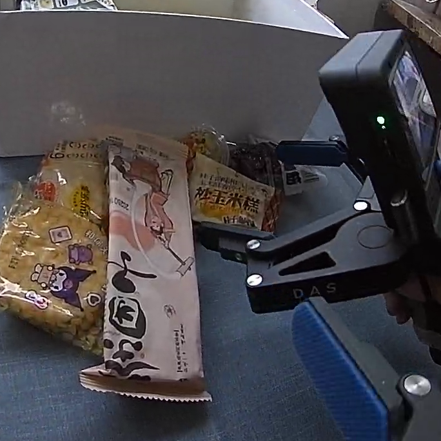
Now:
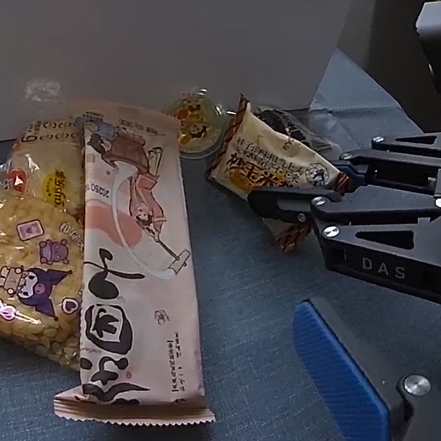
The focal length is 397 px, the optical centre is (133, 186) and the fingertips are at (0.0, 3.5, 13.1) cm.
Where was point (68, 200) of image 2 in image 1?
[92, 211]
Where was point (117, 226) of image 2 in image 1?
[135, 234]
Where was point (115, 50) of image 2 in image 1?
[135, 84]
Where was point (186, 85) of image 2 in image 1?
[195, 118]
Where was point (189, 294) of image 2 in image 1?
[193, 293]
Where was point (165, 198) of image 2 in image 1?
[174, 213]
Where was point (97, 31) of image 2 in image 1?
[122, 67]
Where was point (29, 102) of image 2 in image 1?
[57, 123]
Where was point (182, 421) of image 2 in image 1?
[184, 398]
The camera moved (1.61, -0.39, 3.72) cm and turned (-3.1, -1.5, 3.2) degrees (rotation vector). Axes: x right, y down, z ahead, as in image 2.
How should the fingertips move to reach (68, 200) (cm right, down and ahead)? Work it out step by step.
Match in image 1: (92, 211)
Lens distortion: small
With the camera's turn undone = (92, 211) rotated by (3.1, 1.5, -3.2) degrees = (103, 191)
Shift in x = 103 - 68 = 35 px
Pixels from centre = 103 - 133 = -30 px
Depth = (focal length × move right - pixels from centre × move ahead) / shift = (397 × 1.61 - (-30) × 3.72) / 35 = (639.17 - (-111.6)) / 35 = 750.77 / 35 = 21.5 cm
Right of the camera = (x - centre x) × depth / focal length = (68 - 133) × 21.5 / 397 = -3.5 cm
Down from the camera = (y - centre y) × depth / focal length = (200 - 186) × 21.5 / 397 = 0.8 cm
From the fingertips = (right, down, depth) - fingertips = (-3.5, 0.8, 21.5) - (0.0, 3.5, 13.1) = (-3.5, -2.7, 8.4) cm
Would closing now pinch that exact spot? no
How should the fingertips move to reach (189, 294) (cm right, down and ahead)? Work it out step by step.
Match in image 1: (193, 293)
Lens distortion: small
With the camera's turn undone = (193, 293) rotated by (3.1, 1.5, -3.2) degrees = (208, 267)
Shift in y = 267 - 294 = -27 px
Pixels from centre = 267 - 186 = 81 px
Depth = (focal length × move down - pixels from centre × move ahead) / shift = (397 × (-0.39) - 81 × 3.72) / (-27) = (-154.83 - 301.32) / (-27) = -456.15 / (-27) = 16.9 cm
Right of the camera ≈ 2.5 cm
Down from the camera ≈ 4.7 cm
From the fingertips = (right, down, depth) - fingertips = (2.5, 4.7, 16.9) - (0.0, 3.5, 13.1) = (2.5, 1.2, 3.8) cm
Would closing now pinch that exact spot? no
